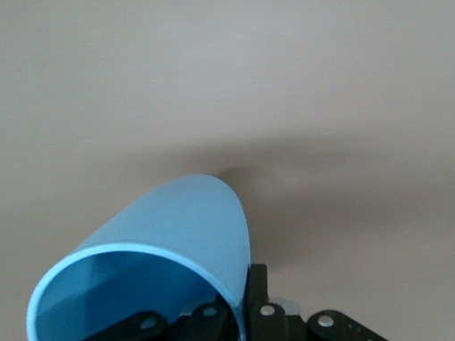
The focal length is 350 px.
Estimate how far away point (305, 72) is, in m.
0.280
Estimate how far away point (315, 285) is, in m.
0.317
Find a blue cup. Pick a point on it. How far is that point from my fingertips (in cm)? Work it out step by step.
Where the fingertips would meet: pixel (245, 284), depth ≈ 16.4 cm
Blue cup: pixel (173, 251), depth ≈ 11.2 cm
Forward = object depth − fingertip depth = 11.2 − 16.4 = -5.2 cm
Right of the fingertips ≈ -2.0 cm
Down from the fingertips ≈ -3.0 cm
Distance = √(forward² + right² + down²) = √((-5.2)² + (-2.0)² + (-3.0)²) = 6.3 cm
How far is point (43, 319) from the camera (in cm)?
12.2
